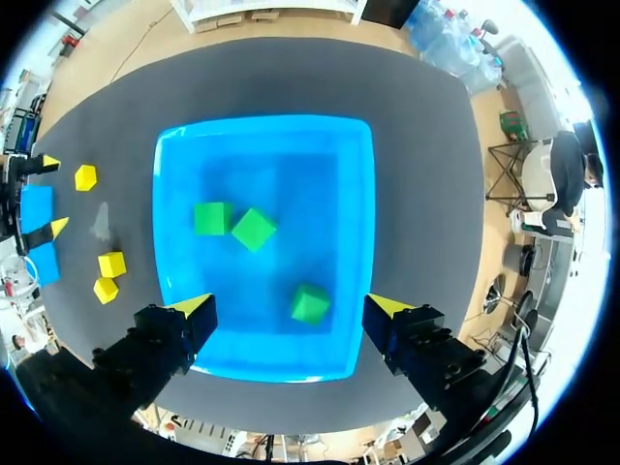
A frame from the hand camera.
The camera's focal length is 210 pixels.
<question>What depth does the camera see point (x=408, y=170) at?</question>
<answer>Approximately 207 millimetres.</answer>
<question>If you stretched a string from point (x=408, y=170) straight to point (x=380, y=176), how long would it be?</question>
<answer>Approximately 40 millimetres.</answer>
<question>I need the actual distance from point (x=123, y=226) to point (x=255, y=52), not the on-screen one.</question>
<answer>Approximately 291 millimetres.</answer>
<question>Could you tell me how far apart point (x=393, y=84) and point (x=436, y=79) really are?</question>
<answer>Approximately 93 millimetres.</answer>
